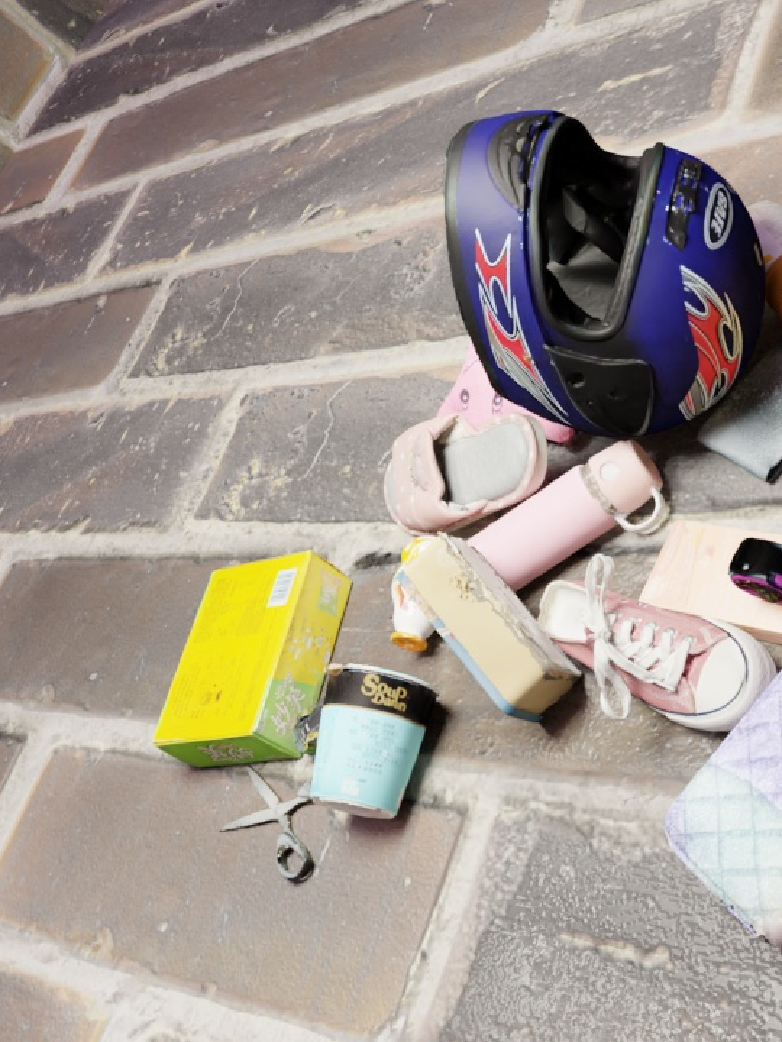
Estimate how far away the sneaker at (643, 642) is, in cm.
106.2
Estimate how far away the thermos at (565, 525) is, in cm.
122.1
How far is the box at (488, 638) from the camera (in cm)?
114.8
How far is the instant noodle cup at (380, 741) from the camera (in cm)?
119.5
